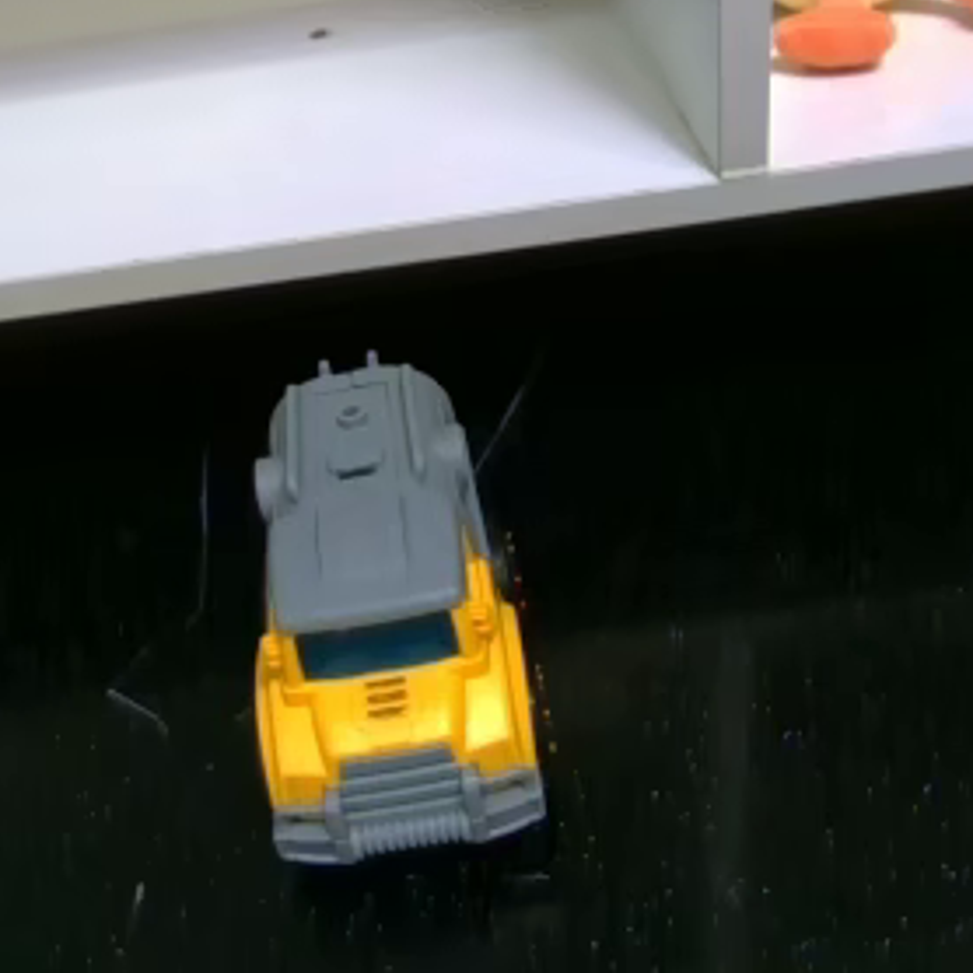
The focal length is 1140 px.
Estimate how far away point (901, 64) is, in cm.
33.2
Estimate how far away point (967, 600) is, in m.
0.295
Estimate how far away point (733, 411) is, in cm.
37.6
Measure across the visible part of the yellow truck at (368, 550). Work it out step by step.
Real size ≈ 10.8 cm
Endpoints: (342, 377), (414, 844)
Size in the image = √((414 − 342)² + (844 − 377)²) = 473 px
